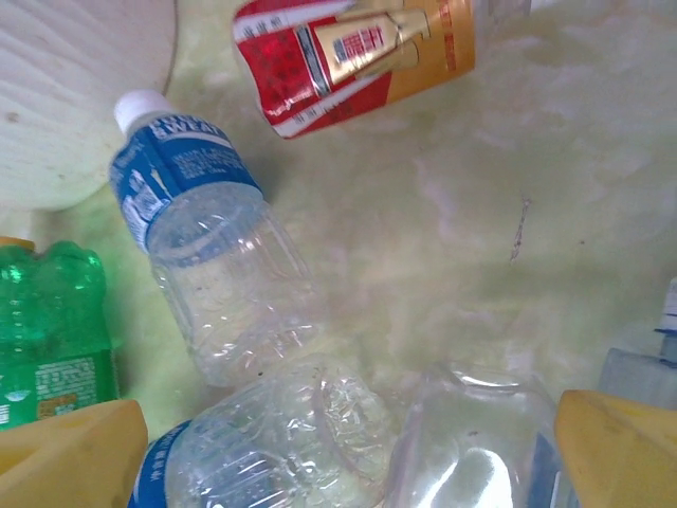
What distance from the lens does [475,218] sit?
18.5cm

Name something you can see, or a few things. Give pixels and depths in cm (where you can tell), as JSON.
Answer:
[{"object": "blue-labelled clear bottle", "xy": [205, 266]}, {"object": "orange-red bottle", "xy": [354, 58], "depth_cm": 16.0}]

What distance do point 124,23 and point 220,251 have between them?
0.17 m

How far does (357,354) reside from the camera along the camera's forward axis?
0.20 metres

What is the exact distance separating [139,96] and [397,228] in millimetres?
155

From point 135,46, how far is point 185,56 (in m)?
0.03

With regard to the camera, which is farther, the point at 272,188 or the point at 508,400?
the point at 272,188

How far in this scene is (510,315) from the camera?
174 mm

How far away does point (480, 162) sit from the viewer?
18.7 centimetres

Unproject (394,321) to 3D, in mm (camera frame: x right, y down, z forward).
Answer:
(25, 31, 193)

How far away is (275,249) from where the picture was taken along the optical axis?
182mm

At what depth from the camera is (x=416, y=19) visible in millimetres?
151

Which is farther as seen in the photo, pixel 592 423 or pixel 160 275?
pixel 160 275

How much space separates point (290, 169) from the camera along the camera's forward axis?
0.742ft

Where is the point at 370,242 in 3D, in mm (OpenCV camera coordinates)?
(14, -6, 203)

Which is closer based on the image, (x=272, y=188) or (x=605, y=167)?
(x=605, y=167)

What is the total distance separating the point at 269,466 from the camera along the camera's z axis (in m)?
0.14

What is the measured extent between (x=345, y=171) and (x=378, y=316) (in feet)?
0.25
